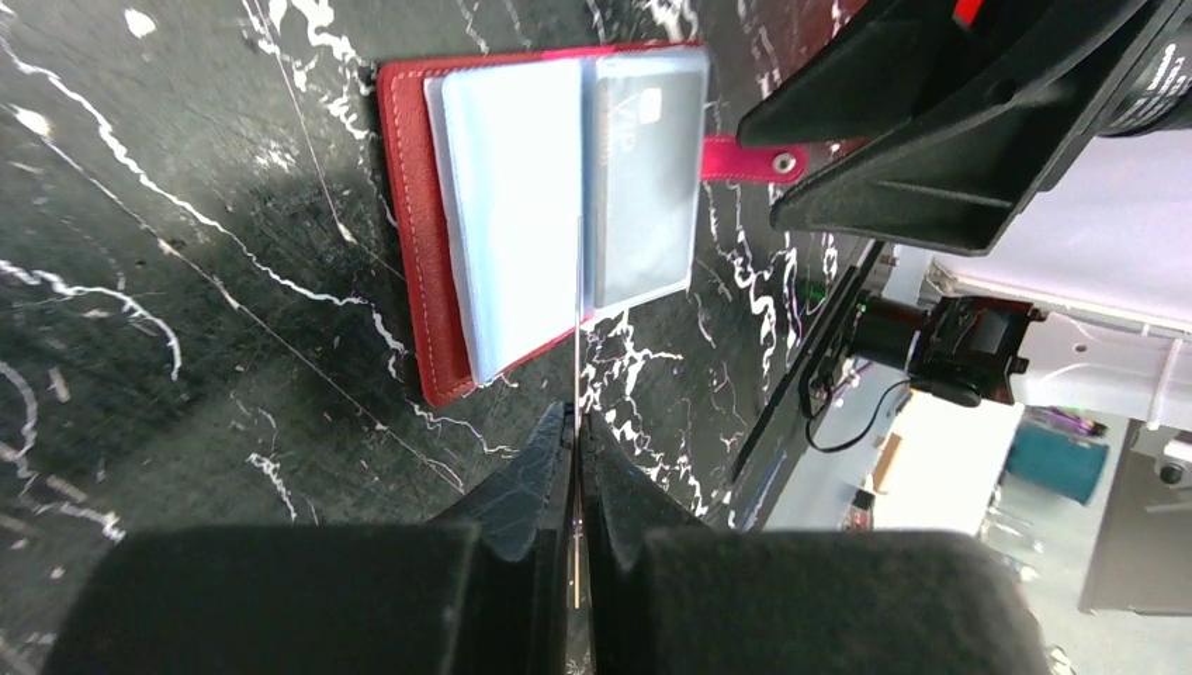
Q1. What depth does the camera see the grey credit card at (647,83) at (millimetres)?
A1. 216 millimetres.

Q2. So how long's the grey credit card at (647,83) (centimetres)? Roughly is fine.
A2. 10 centimetres.

